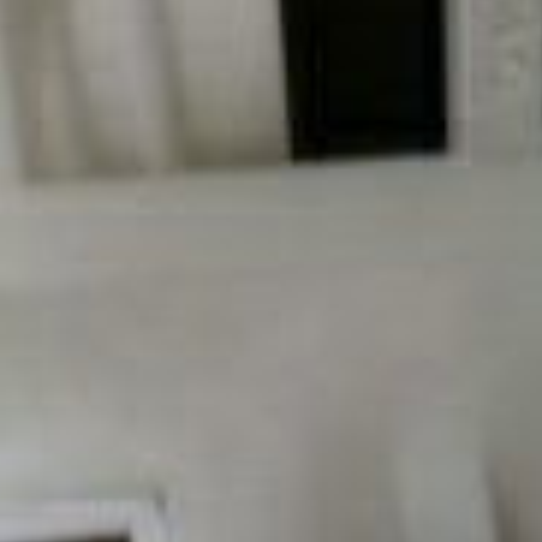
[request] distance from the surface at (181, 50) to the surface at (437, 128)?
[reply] ~5.4 centimeters
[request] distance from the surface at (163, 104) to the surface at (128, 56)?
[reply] ~0.4 centimeters
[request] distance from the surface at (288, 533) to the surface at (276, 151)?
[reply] ~3.0 centimeters
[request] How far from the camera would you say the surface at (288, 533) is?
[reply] 7.7 centimeters, roughly.
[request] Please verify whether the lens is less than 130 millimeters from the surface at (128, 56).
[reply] yep
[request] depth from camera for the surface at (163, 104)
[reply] Around 9.7 centimeters.
